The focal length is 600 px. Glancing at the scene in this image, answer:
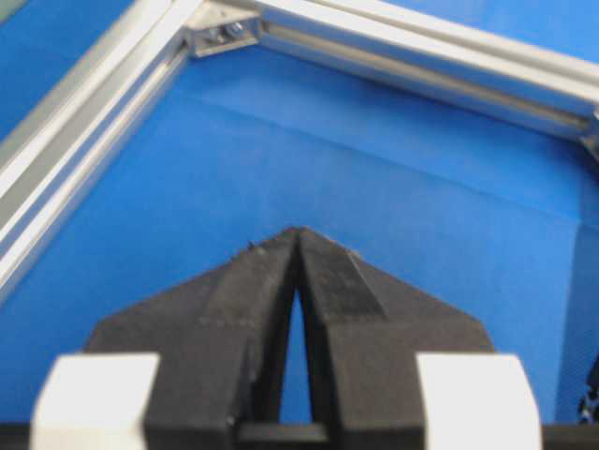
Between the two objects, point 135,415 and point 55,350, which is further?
point 55,350

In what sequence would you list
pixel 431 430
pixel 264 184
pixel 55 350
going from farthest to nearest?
1. pixel 264 184
2. pixel 55 350
3. pixel 431 430

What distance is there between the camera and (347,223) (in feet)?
0.84

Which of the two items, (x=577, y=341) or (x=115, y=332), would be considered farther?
(x=577, y=341)

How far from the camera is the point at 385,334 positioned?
75mm

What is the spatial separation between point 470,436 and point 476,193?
222mm

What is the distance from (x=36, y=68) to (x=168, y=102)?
0.228 ft

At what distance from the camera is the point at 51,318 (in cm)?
22.3

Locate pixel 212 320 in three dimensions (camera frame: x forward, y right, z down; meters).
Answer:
(0.080, -0.010, 0.013)

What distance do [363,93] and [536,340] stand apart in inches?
5.80

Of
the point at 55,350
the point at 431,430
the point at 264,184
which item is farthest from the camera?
the point at 264,184

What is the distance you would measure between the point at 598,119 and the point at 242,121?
0.16m

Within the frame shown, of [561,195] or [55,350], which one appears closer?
[55,350]

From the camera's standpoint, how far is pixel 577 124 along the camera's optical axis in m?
0.28

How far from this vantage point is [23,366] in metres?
0.21

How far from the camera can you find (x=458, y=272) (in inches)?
9.64

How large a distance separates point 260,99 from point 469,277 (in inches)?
5.26

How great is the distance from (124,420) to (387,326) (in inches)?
1.33

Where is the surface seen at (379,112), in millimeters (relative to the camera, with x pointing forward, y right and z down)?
(299, 45, -55)

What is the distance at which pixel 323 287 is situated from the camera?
97 millimetres

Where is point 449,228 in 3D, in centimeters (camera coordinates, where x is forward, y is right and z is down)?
(25.8, 7.0, 0.3)

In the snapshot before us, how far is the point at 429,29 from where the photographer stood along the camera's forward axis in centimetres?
28.3

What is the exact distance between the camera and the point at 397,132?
0.29m
